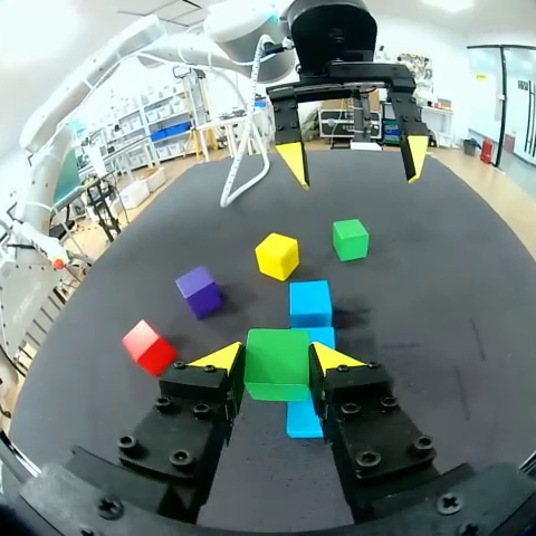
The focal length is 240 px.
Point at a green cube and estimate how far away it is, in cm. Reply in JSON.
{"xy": [276, 376], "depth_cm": 9.1}
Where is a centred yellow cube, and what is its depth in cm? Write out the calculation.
Position in the image: (276, 254)
Edges: (255, 250), (298, 262)
Apparent span = sqrt((298 - 255)^2 + (262 - 250)^2) = 45 px
Physical span ≈ 4.4 cm
Depth = focal length * physical span / apparent span = 240 * 4.4 / 45 = 23.5 cm
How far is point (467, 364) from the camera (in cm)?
13.1
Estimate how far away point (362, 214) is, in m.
0.304
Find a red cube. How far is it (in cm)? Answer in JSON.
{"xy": [145, 345], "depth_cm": 14.8}
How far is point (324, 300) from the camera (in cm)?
16.8
